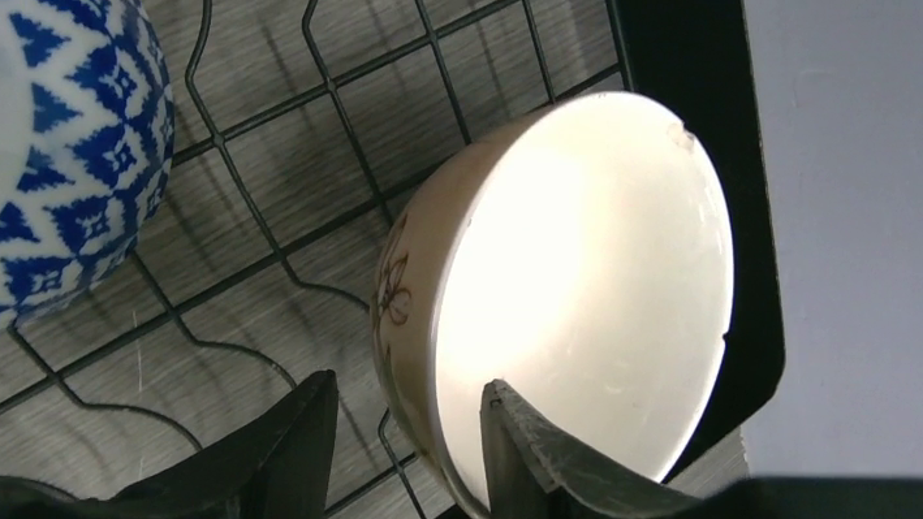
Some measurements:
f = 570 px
Input: To center the gripper on the blue-patterned bowl at (22, 99), go left or right? Answer in JSON.
Output: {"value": "left"}
Input: How much does the wrist need to advance for the fingertips to be even with the blue-patterned bowl at (22, 99)? (in cm) Answer in JSON.
Output: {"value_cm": 0.8}
